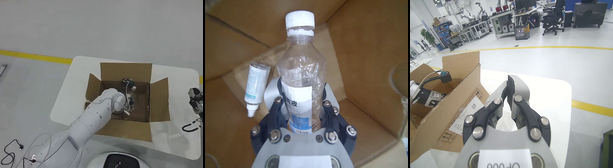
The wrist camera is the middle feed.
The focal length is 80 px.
Of the two, the box floor at 238,84 and the small white squeeze bottle at 256,86, which one is farther back? -> The box floor.
How much distance separates the camera from point 224,93? -> 179 millimetres.
What's the camera depth reading for point 335,76? -> 234 millimetres.
What depth does the camera see point 316,85 at? -> 94 millimetres.
Tell me how far into the scene point 346,141 sits, measured from the camera. -> 65 millimetres.
